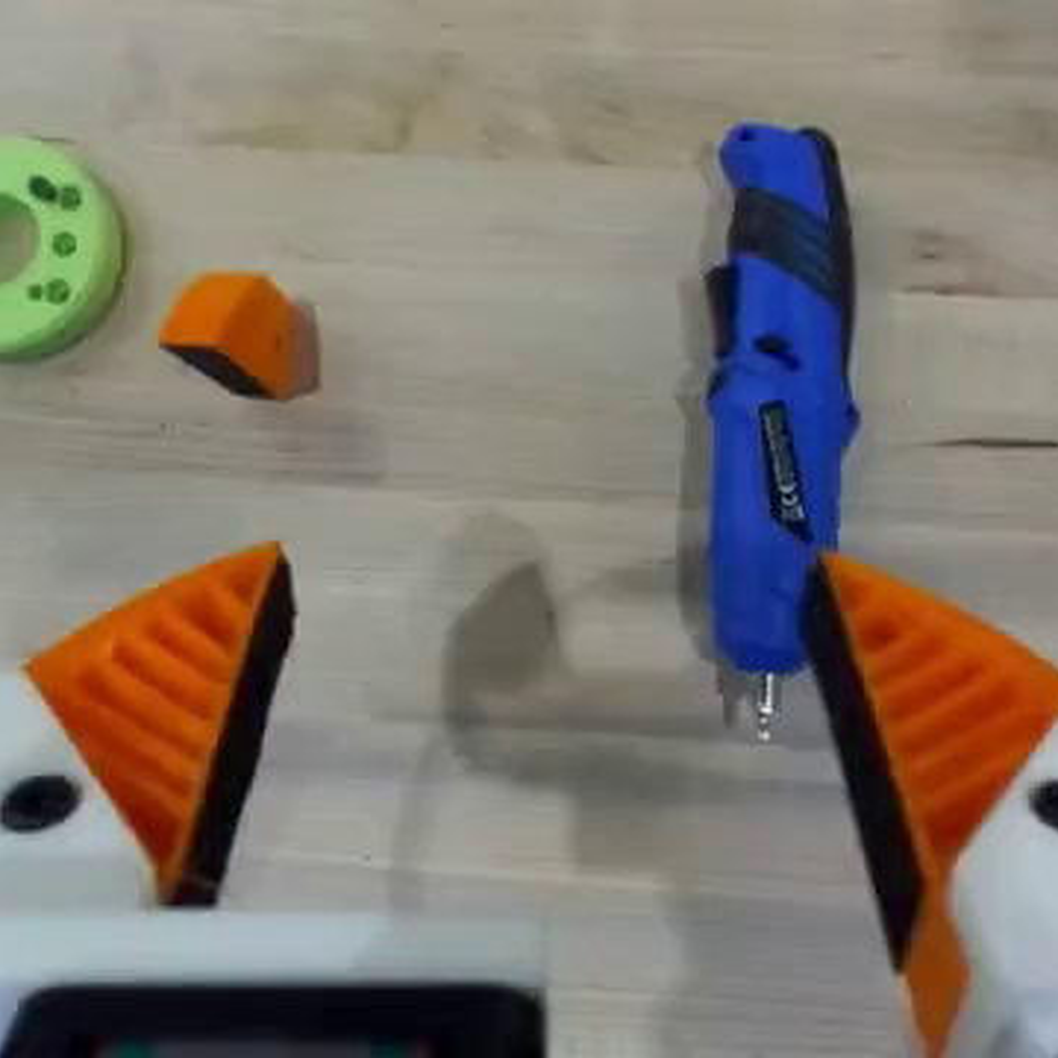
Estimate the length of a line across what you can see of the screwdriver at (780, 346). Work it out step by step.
Physical size ≈ 20.1 cm
Opposite edges: (777, 127), (786, 673)
Size in the image = √((786 − 777)² + (673 − 127)²) = 546 px
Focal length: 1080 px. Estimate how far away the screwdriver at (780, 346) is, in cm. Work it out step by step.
Depth = focal length × physical size / size in the image = 1080 × 20.1 / 546 = 39.8 cm
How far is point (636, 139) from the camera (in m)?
0.435
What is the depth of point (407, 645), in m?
0.420
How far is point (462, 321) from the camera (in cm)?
43.1
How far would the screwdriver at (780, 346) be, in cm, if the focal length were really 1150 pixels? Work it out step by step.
Depth = focal length × physical size / size in the image = 1150 × 20.1 / 546 = 42.3 cm
